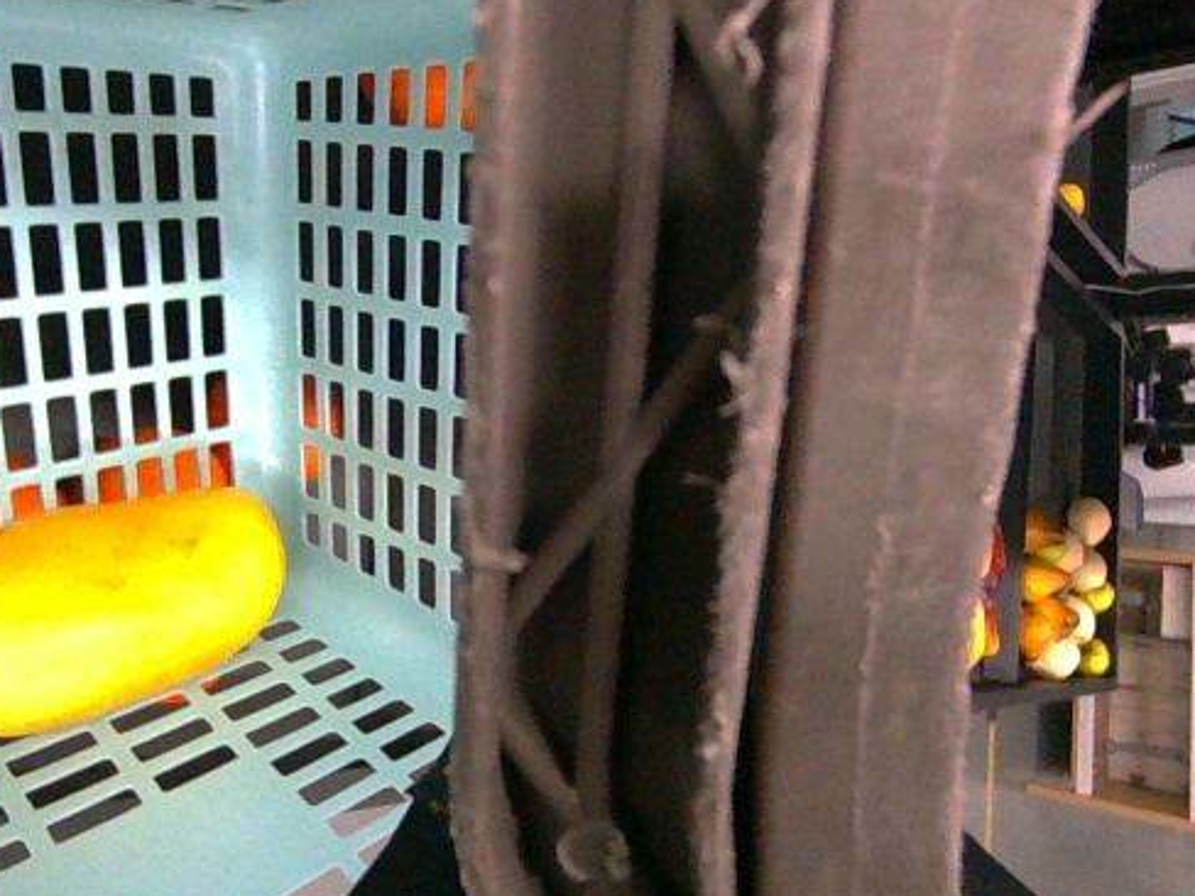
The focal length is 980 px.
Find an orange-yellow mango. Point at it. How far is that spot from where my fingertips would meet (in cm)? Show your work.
Where the fingertips would meet: pixel (651, 609), depth ≈ 10.2 cm
Orange-yellow mango: pixel (99, 610), depth ≈ 25.7 cm
Forward = object depth − fingertip depth = 25.7 − 10.2 = 15.5 cm
Right of the fingertips ≈ -13.0 cm
Down from the fingertips ≈ 2.9 cm
Distance = √(forward² + right² + down²) = √(15.5² + (-13.0)² + 2.9²) = 20.4 cm
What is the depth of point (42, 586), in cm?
24.9
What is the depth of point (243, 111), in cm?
31.3
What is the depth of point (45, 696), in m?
0.25
